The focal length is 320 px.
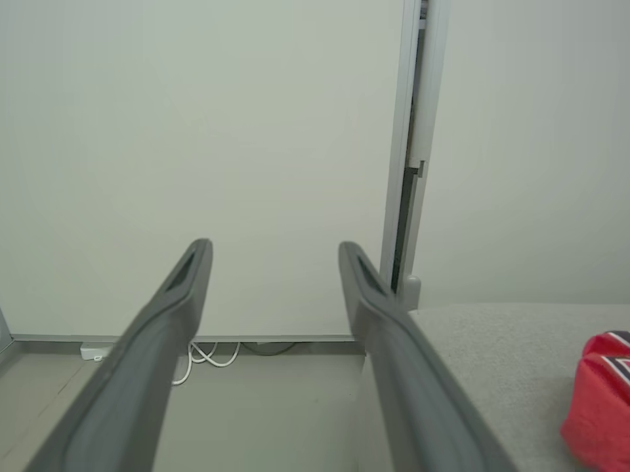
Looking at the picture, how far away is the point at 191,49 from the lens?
0.550 metres

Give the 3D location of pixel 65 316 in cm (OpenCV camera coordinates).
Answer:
(-62.8, 20.4, 73.3)

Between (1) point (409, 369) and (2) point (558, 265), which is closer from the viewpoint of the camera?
(1) point (409, 369)

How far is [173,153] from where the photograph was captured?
2.014ft

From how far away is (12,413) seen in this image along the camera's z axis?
0.618m

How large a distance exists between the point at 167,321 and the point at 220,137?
599 mm

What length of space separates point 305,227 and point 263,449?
17.54 inches

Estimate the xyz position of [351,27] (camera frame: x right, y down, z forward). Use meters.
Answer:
(0.063, -0.364, 0.560)

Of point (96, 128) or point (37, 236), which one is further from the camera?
point (37, 236)

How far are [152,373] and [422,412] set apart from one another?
0.171 ft

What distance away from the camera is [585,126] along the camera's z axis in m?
0.645

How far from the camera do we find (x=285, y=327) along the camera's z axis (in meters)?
0.786

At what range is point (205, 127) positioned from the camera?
1.971 ft

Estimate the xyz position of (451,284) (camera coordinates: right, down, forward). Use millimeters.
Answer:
(310, 113, 773)

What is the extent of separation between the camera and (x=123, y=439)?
5.0 cm

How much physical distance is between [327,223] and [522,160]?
1.314 feet

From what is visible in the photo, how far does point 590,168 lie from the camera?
0.679m

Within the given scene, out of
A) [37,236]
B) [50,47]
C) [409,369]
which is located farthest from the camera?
[37,236]

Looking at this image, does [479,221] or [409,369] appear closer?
[409,369]

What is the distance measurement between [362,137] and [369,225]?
0.185 metres

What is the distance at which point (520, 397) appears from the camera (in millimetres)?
305

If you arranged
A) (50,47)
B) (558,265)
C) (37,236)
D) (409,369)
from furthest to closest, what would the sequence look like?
1. (558,265)
2. (37,236)
3. (50,47)
4. (409,369)

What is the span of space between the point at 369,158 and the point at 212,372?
62.5 cm
